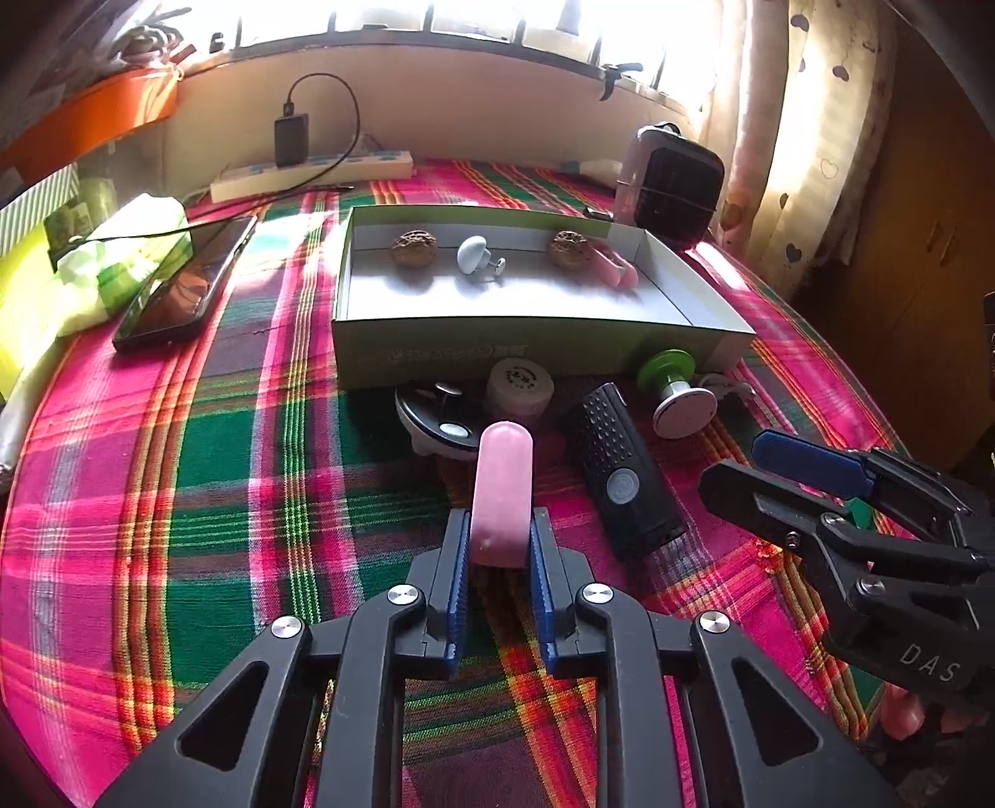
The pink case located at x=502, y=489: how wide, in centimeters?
approx. 1.7cm
